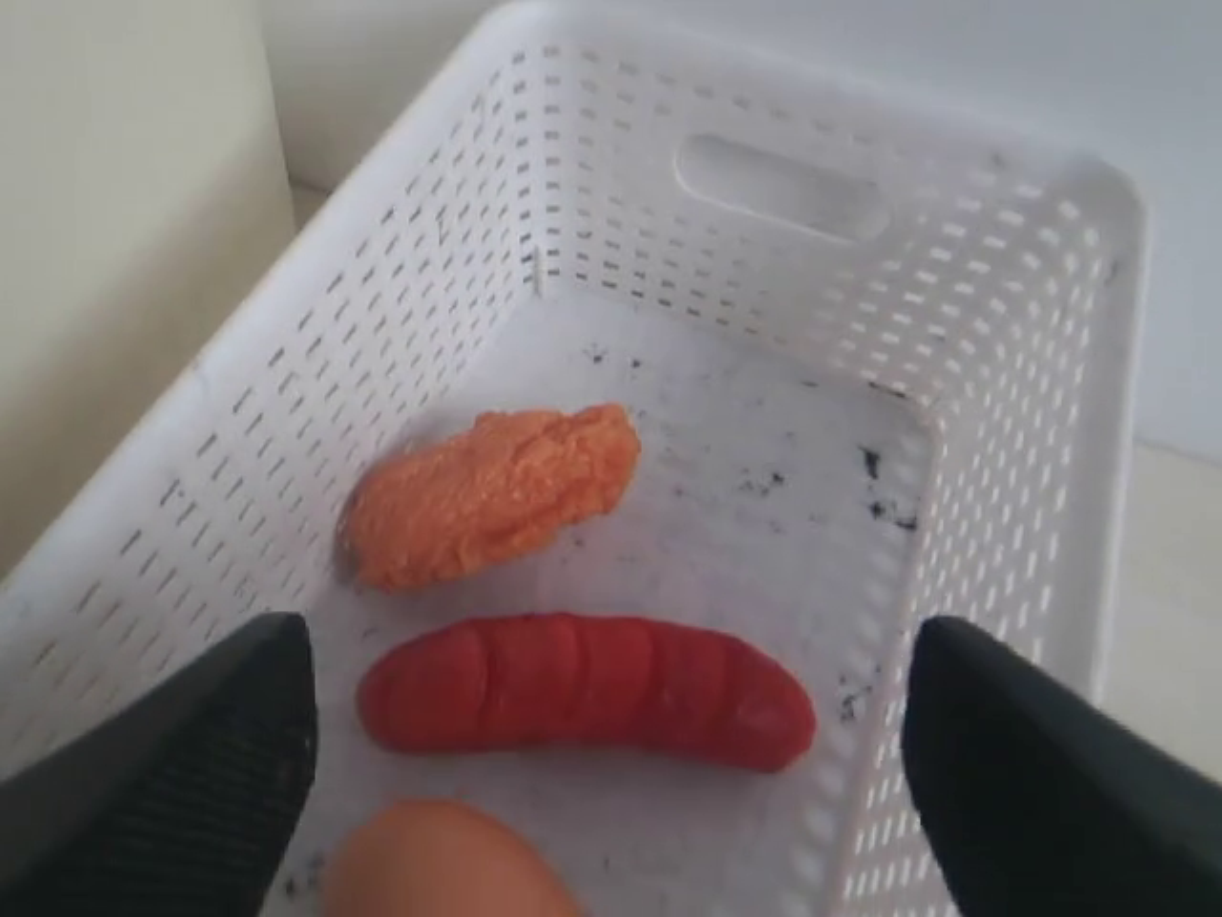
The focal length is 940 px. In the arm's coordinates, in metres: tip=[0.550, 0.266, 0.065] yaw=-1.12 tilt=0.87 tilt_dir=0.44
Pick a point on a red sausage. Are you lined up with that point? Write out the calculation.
Red sausage: pixel (583, 690)
Spot straight below the gripper: (592, 793)
Gap right in the image ≈ -0.002 m
Gap up in the image ≈ 0.016 m
Image right, in the arm's axes = (cos(yaw), sin(yaw)) = (cos(-1.12), sin(-1.12)) = (0.436, -0.900)
Image up, in the arm's axes = (-sin(yaw), cos(yaw)) = (0.900, 0.436)
Move = gap right × image right + gap up × image up = -0.002 × (0.436, -0.900) + 0.016 × (0.900, 0.436) = (0.014, 0.009) m
Goal = tip + move = (0.550, 0.266) + (0.014, 0.009) = (0.564, 0.275) m
Length of the move = √(0.014² + 0.009²) = 0.017 m
Lined up (within 0.02 m)? 0.017 < 0.02, so yes
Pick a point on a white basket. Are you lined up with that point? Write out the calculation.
White basket: pixel (993, 383)
Spot straight below the gripper: (592, 793)
Gap right in the image ≈ 0.095 m
Gap up in the image ≈ 0.092 m
Image right, in the arm's axes = (cos(yaw), sin(yaw)) = (cos(-1.12), sin(-1.12)) = (0.436, -0.900)
Image up, in the arm's axes = (-sin(yaw), cos(yaw)) = (0.900, 0.436)
Move = gap right × image right + gap up × image up = 0.095 × (0.436, -0.900) + 0.092 × (0.900, 0.436) = (0.124, -0.045) m
Goal = tip + move = (0.550, 0.266) + (0.124, -0.045) = (0.674, 0.221) m
Length of the move = √(0.124² + (-0.045)²) = 0.132 m
Lined up (within 0.02 m)? 0.132 ≥ 0.02, so no
